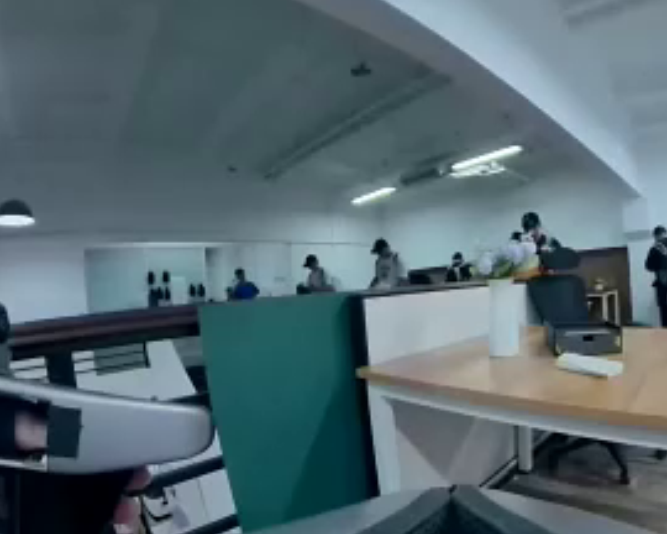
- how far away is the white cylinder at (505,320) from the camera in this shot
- 0.99 meters
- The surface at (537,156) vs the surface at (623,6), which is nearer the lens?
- the surface at (623,6)
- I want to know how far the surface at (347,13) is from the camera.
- 1.50 meters
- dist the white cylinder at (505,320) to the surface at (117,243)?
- 6.05 meters
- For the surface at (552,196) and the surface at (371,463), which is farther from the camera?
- the surface at (552,196)
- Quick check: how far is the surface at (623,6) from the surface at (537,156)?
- 3.05 meters
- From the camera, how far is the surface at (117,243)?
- 5.69 meters
